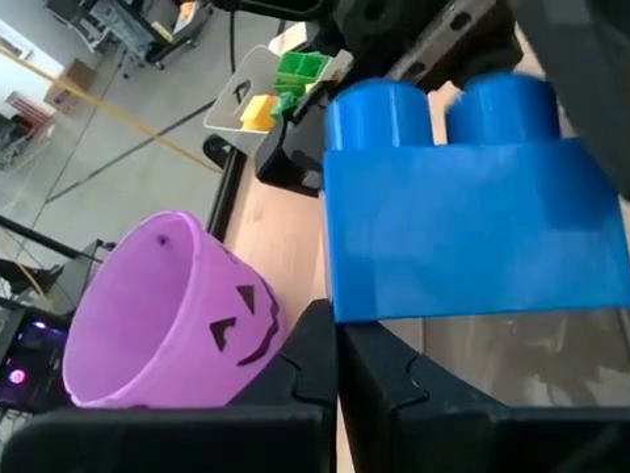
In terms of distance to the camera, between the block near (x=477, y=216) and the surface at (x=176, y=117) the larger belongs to the surface at (x=176, y=117).
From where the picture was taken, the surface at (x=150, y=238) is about 16.0 inches away.
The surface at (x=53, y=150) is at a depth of 199.0 inches.
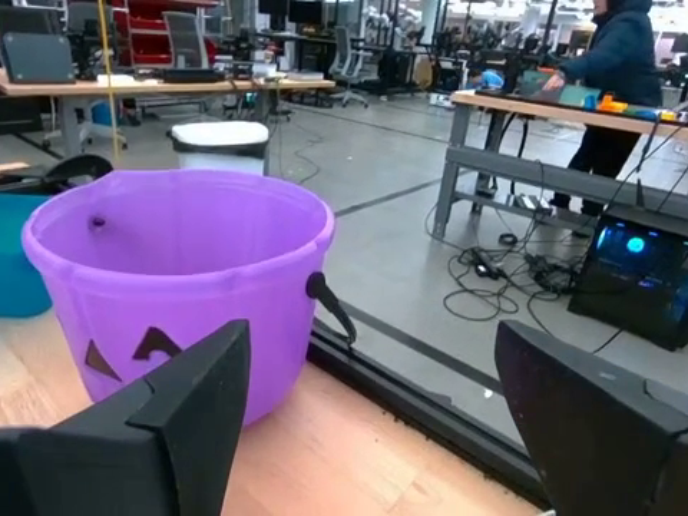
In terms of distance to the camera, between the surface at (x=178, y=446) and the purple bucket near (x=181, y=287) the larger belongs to the purple bucket near (x=181, y=287).
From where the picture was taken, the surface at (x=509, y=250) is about 103.5 inches away.
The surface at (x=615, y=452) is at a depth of 2.7 inches.
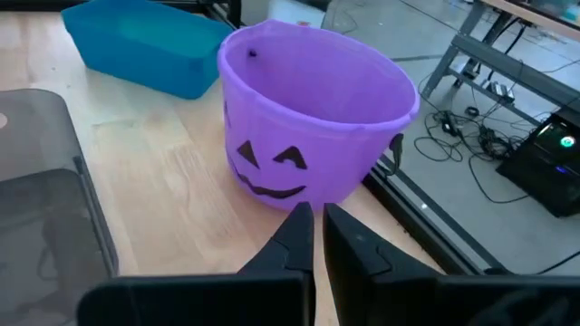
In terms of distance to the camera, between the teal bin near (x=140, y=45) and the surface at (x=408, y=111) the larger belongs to the teal bin near (x=140, y=45).
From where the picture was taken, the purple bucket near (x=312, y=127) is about 7.7 inches away.
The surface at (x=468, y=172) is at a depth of 70.8 inches.
